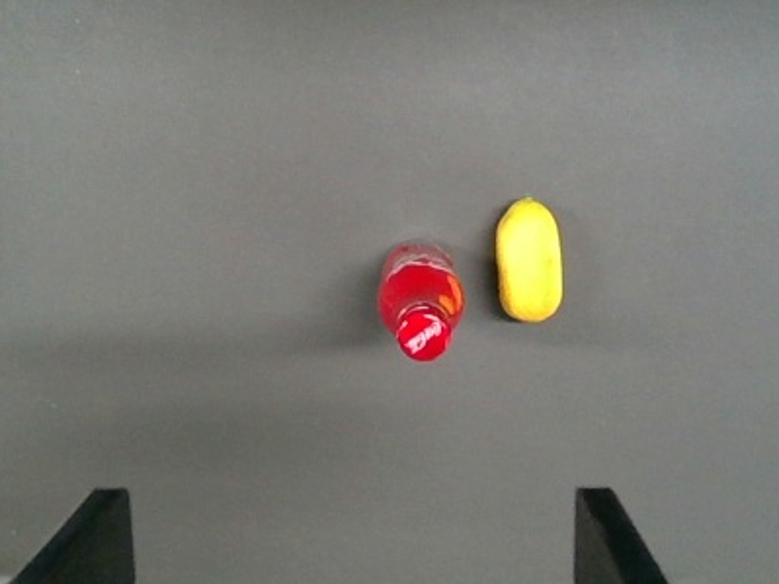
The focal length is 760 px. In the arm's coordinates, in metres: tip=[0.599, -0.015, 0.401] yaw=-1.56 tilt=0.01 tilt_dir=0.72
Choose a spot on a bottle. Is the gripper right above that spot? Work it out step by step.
Bottle: pixel (418, 292)
Where the gripper would land: (384, 249)
Offset right in the picture ≈ 0.022 m
Offset up in the picture ≈ -0.005 m
Picture right, in the arm's axes = (cos(yaw), sin(yaw)) = (cos(-1.56), sin(-1.56)) = (0.011, -1.000)
Picture up, in the arm's axes = (-sin(yaw), cos(yaw)) = (1.000, 0.011)
Move = offset right × picture right + offset up × picture up = 0.022 × (0.011, -1.000) + (-0.005) × (1.000, 0.011) = (-0.005, -0.022) m
Goal = tip + move = (0.599, -0.015) + (-0.005, -0.022) = (0.594, -0.037) m
Length of the move = √((-0.005)² + (-0.022)²) = 0.023 m
Lined up (within 0.02 m)? 0.023 ≥ 0.02, so no
